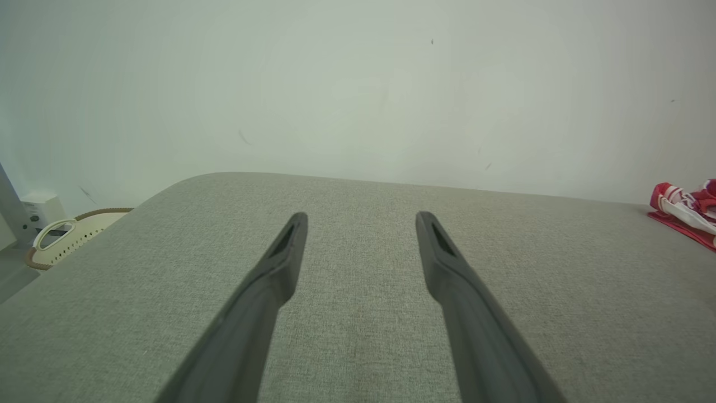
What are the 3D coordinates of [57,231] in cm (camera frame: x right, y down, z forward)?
(-69.3, 4.2, 59.1)

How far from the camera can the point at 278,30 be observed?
51.1cm

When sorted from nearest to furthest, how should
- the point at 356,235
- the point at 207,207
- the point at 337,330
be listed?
the point at 337,330, the point at 356,235, the point at 207,207

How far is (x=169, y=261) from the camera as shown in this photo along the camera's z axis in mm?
263

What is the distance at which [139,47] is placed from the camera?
0.52 metres

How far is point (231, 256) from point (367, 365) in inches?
6.65

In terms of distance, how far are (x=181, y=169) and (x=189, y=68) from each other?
22.6 centimetres

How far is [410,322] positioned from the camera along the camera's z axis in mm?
216

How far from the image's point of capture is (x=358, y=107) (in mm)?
571

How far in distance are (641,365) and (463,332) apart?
0.824ft

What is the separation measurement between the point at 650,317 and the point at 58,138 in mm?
1081

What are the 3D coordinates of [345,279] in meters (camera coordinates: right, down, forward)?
(-0.009, 0.061, 0.250)

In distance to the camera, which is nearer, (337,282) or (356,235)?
(337,282)

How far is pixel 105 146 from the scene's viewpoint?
61.0cm

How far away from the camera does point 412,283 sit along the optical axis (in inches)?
9.86

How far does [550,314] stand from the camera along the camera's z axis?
230mm

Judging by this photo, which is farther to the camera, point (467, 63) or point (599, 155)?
point (599, 155)

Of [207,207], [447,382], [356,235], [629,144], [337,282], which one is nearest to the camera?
[447,382]

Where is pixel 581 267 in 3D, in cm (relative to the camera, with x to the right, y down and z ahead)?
(24.6, 5.9, 28.6)

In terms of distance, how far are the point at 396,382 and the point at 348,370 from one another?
0.110 feet

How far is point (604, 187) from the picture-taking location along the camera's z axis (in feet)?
2.08

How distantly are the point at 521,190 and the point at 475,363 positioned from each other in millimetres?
698

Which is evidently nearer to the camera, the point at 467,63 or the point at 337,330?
the point at 337,330
